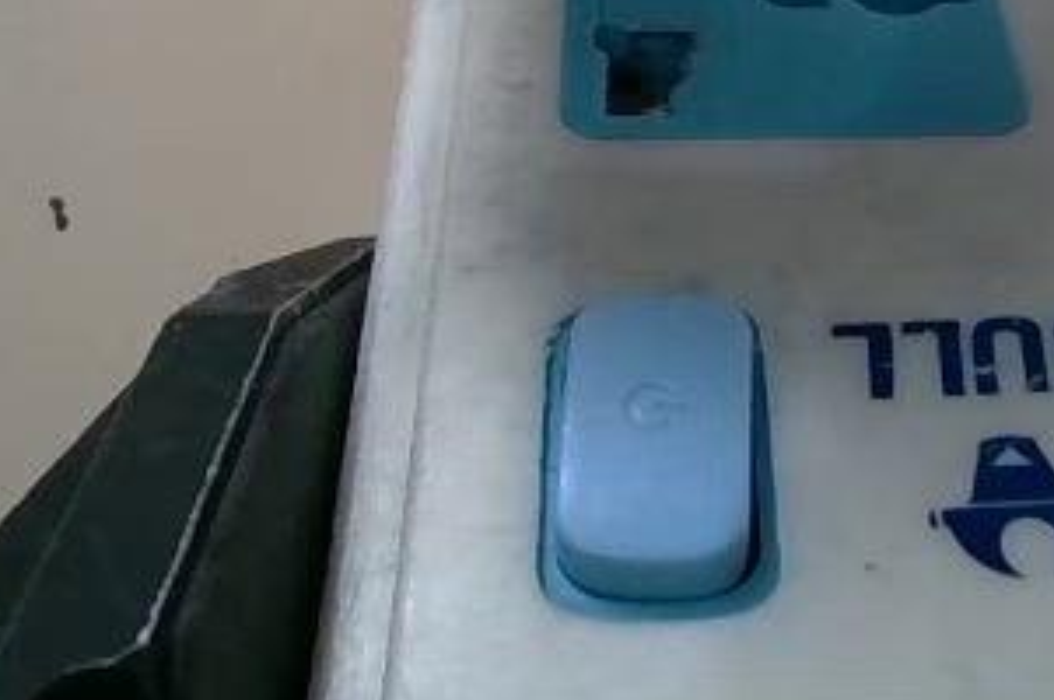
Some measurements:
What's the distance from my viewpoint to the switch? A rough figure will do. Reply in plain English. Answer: It's about 7 centimetres away.
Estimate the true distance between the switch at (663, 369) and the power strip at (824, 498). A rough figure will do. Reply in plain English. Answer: I get 1 centimetre.
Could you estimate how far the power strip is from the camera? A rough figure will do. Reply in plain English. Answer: About 7 centimetres.
